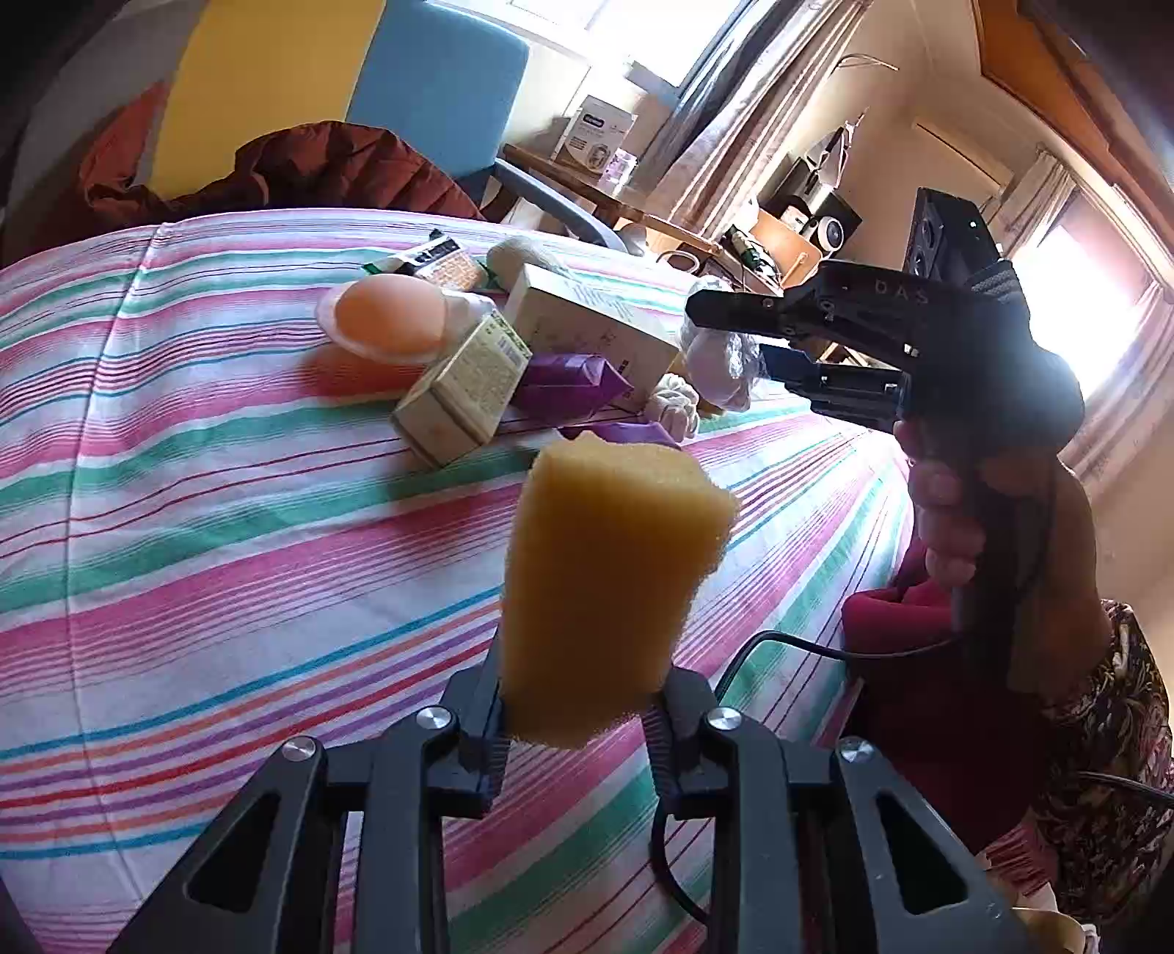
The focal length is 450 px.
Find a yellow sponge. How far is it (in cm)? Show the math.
Location: (608, 579)
Opposite edges: (505, 563), (684, 623)
Span in pixels = √((684 - 505)² + (623 - 563)²) = 189 px
Actual span ≈ 3.4 cm
Distance = focal length · actual span / span in pixels = 450 · 3.4 / 189 = 8.1 cm
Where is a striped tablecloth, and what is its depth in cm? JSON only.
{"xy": [219, 587], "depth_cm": 10.4}
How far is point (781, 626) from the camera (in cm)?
21.1
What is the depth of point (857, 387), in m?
0.197
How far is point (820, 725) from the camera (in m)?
0.181
